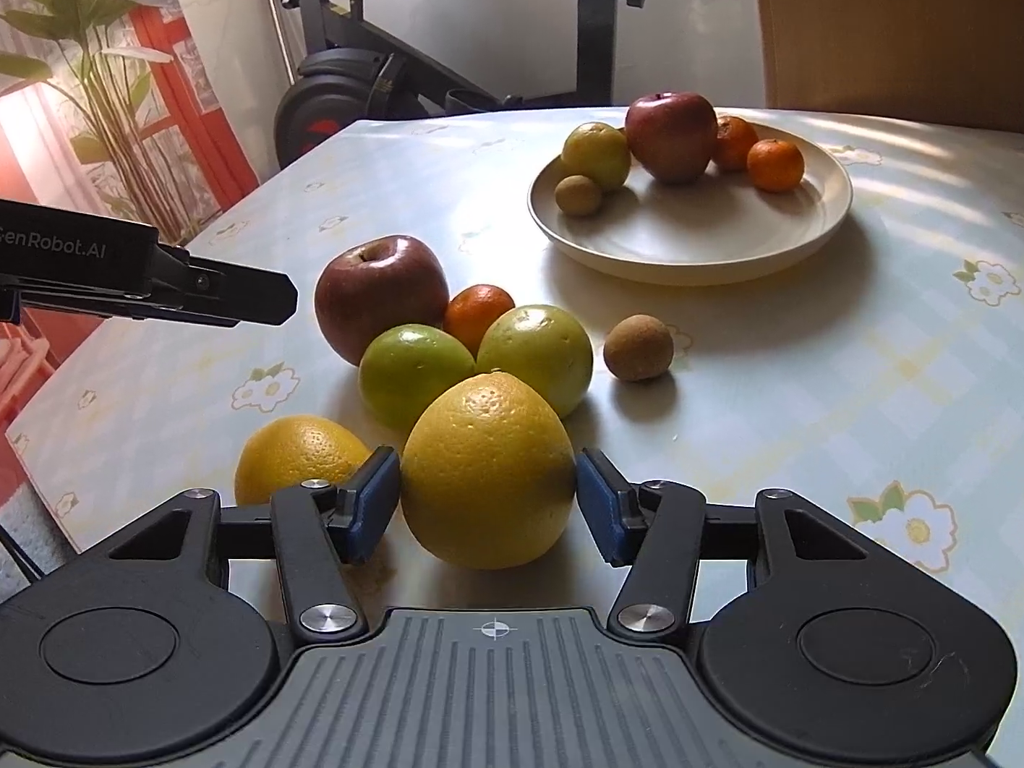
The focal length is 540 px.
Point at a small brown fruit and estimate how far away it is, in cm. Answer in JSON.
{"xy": [576, 195], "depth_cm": 31.9}
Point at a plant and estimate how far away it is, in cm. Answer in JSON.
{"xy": [79, 9], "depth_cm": 53.6}
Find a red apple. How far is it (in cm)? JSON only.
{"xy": [672, 134], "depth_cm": 29.9}
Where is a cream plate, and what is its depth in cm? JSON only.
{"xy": [694, 244], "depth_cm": 28.2}
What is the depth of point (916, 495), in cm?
14.3
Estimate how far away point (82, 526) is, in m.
0.233
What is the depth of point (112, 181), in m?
0.675
